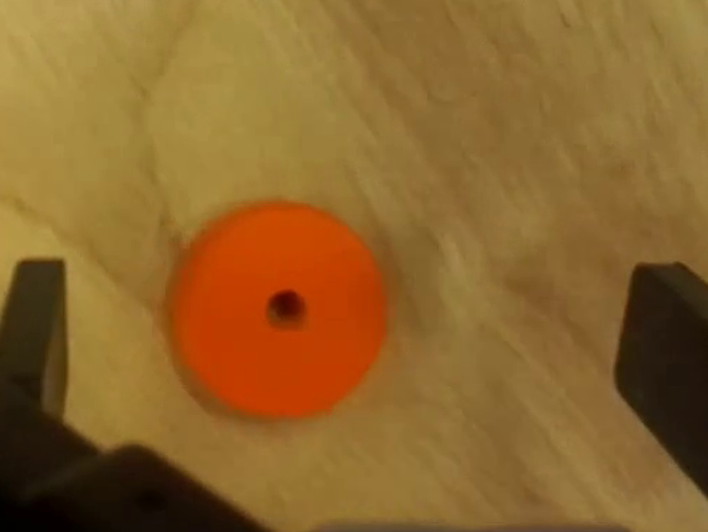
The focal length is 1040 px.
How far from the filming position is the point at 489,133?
198 mm

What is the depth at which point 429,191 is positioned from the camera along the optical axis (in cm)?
19.5

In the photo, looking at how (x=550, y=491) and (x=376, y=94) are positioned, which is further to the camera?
(x=550, y=491)

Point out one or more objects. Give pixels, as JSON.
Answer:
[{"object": "orange ring", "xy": [279, 368]}]

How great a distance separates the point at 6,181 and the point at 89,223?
16 millimetres

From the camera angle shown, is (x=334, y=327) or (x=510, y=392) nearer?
(x=334, y=327)

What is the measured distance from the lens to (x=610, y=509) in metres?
0.22

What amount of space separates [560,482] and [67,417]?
96 mm

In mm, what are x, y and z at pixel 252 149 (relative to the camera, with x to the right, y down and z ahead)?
(-18, -20, 182)

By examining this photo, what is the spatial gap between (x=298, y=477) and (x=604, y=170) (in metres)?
0.08

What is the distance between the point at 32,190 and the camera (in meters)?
0.17

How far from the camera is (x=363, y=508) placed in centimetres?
20.1

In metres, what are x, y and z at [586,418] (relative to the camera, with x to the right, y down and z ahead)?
(0.043, 0.028, 0.215)

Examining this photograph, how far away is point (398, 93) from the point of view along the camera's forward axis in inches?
7.48

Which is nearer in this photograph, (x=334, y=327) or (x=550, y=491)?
(x=334, y=327)

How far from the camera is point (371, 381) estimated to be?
7.77 inches

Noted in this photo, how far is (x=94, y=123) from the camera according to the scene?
171mm
